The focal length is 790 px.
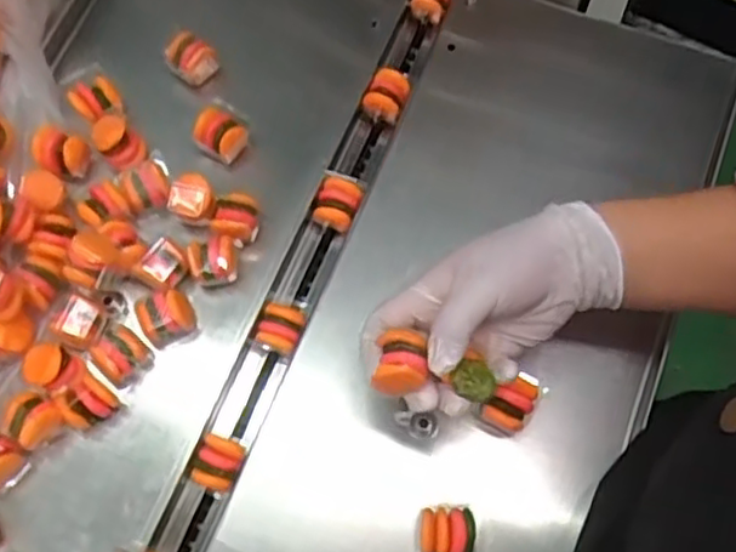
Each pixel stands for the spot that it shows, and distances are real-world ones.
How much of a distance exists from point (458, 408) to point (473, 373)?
0.023 metres

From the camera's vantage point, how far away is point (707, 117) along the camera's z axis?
840 millimetres

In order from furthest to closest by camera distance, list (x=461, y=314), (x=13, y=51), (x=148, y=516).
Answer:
(x=13, y=51) → (x=148, y=516) → (x=461, y=314)

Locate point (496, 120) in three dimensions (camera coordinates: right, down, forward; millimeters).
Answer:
(156, -188, 964)

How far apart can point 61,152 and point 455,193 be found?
67.8 cm

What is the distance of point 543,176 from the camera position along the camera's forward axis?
3.544ft

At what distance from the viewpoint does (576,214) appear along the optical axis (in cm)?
45.4

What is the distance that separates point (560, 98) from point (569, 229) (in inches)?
19.60

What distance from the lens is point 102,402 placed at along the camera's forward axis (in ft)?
1.664

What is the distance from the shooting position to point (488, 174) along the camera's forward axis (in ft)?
3.579

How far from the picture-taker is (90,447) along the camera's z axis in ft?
1.709

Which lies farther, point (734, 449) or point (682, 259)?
point (682, 259)

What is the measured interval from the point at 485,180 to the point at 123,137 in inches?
24.76

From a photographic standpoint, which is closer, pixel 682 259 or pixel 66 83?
pixel 682 259

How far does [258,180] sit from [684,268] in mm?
308

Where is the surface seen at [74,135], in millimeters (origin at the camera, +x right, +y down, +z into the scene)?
(-215, -103, 589)

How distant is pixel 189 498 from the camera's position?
518 mm

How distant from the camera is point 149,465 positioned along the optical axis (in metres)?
0.513

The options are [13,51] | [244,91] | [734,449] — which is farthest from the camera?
[244,91]

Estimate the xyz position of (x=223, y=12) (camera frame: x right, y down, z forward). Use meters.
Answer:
(-0.154, -0.281, 0.861)

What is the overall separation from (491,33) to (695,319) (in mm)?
450

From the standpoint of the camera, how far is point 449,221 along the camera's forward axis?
48.12 inches

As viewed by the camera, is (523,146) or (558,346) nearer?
(558,346)
